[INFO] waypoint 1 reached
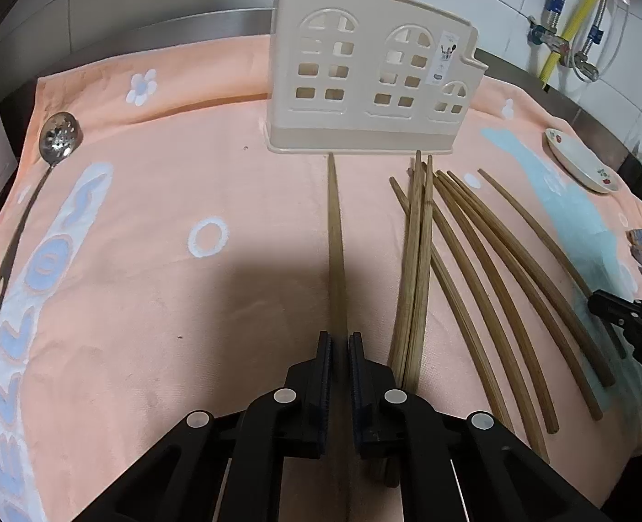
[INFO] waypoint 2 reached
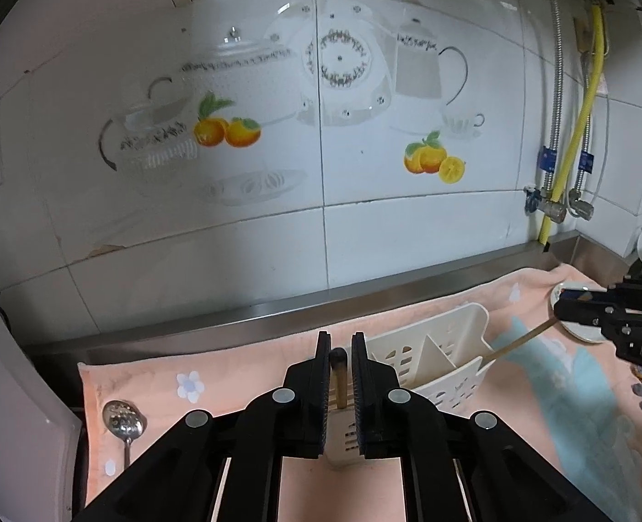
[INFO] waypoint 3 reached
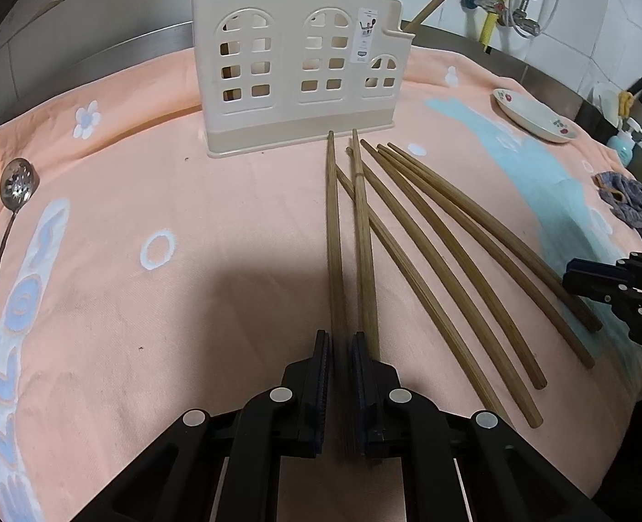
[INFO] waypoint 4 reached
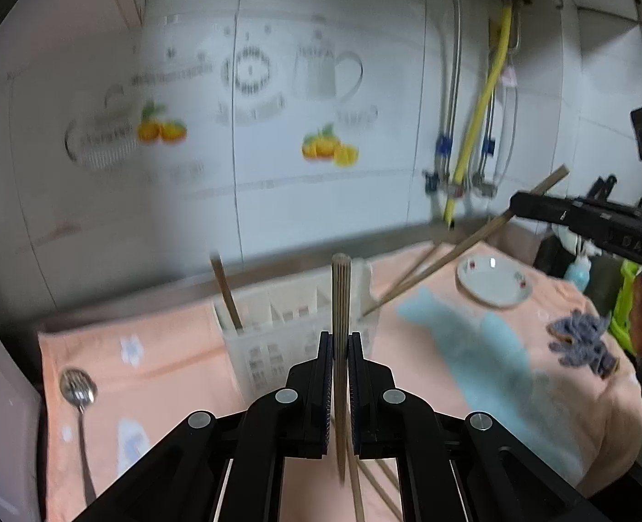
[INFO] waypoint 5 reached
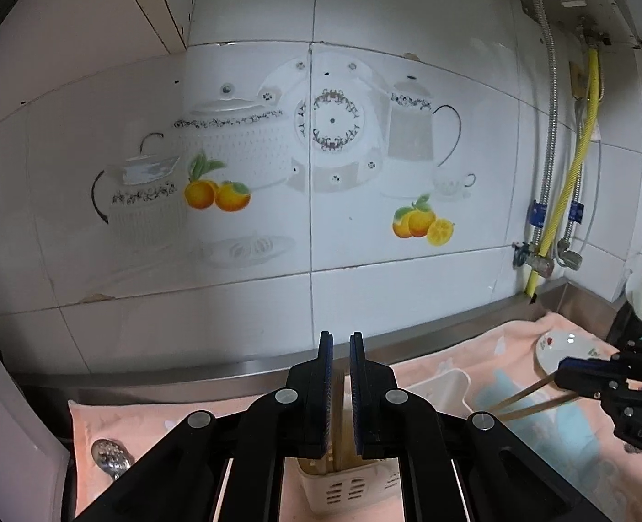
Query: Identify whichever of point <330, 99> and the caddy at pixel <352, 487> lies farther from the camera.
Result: point <330, 99>
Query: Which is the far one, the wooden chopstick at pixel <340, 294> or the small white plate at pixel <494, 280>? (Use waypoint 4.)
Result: small white plate
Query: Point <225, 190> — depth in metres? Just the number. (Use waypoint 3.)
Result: 0.187
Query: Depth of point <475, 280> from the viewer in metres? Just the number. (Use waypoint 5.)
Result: 0.405
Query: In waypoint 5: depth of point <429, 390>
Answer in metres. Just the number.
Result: 0.262
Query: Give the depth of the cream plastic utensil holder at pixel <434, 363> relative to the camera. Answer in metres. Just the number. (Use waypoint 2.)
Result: 0.259
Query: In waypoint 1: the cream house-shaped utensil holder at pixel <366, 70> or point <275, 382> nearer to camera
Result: point <275, 382>
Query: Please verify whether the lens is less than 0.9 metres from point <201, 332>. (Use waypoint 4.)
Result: Yes
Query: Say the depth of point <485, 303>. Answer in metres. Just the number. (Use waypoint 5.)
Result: 0.436
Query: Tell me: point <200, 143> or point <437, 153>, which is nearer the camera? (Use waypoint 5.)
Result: point <200, 143>
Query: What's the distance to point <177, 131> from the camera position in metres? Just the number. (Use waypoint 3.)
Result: 0.243
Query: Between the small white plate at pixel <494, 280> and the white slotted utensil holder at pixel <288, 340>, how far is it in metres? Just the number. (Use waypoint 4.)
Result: 0.509
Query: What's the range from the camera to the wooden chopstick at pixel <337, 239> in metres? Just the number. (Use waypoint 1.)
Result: 0.166
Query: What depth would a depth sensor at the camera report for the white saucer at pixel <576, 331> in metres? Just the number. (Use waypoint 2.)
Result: 0.337
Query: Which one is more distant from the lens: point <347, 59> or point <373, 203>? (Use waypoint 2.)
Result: point <373, 203>
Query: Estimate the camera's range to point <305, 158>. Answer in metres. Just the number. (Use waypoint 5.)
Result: 0.266
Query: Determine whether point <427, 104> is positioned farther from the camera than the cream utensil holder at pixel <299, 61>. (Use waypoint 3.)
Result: Yes
